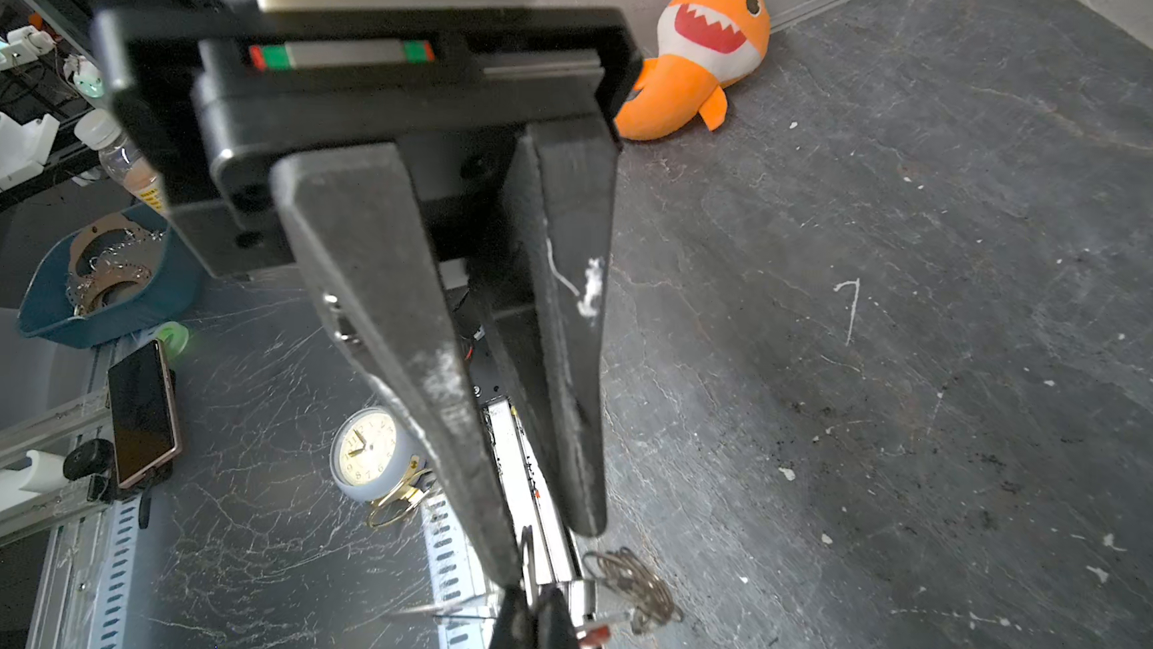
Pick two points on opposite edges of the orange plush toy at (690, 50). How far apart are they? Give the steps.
Physical size ~ 11.1 cm
Edge pixels: (657, 29), (737, 80)
Apparent size = sqrt((737 - 657)**2 + (80 - 29)**2) = 95 px
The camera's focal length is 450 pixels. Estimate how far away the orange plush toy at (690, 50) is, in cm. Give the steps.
Depth = focal length * physical size / apparent size = 450 * 11.1 / 95 = 52.6 cm
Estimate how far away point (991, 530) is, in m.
0.34
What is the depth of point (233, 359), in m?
0.57
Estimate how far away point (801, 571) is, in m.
0.35
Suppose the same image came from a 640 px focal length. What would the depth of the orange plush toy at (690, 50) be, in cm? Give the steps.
Depth = focal length * physical size / apparent size = 640 * 11.1 / 95 = 74.8 cm
